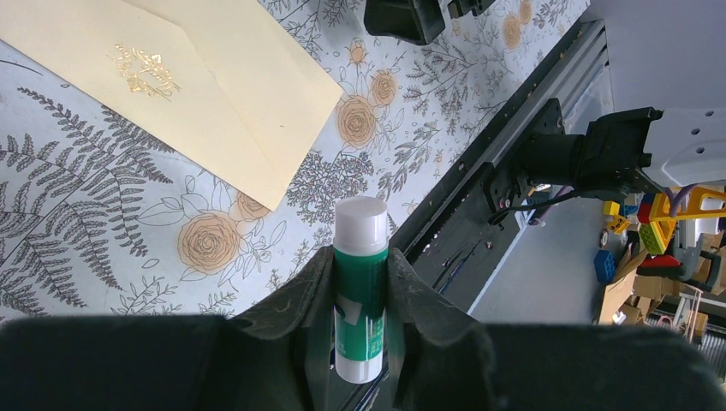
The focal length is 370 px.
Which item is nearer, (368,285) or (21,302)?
(368,285)

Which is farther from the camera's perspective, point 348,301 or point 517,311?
point 517,311

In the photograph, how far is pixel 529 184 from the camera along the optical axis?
18.64 inches

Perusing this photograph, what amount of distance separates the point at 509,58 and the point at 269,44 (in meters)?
0.312

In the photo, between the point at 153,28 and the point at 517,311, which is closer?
the point at 153,28

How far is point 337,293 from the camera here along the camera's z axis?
0.133 metres

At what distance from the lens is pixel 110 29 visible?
190 millimetres

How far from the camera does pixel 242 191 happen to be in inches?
9.71

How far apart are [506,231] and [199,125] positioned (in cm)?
38.3

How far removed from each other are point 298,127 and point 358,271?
0.556ft

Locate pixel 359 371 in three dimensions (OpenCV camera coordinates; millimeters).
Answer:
(-2, 64, 146)

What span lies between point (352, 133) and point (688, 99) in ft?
2.074

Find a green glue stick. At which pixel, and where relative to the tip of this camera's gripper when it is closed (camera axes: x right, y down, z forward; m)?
(360, 291), offset (0.001, 0.010, -0.021)

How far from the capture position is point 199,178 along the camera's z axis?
0.230 meters

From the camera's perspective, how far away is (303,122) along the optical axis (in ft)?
0.884

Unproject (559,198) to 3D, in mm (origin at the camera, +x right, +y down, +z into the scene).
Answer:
(244, -14, 459)

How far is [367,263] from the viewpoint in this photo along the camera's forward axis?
12.4cm

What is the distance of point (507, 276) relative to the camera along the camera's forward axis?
19.39 inches

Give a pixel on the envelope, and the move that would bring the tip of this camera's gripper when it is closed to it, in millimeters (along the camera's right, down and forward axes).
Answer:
(197, 94), offset (-98, -88, 71)
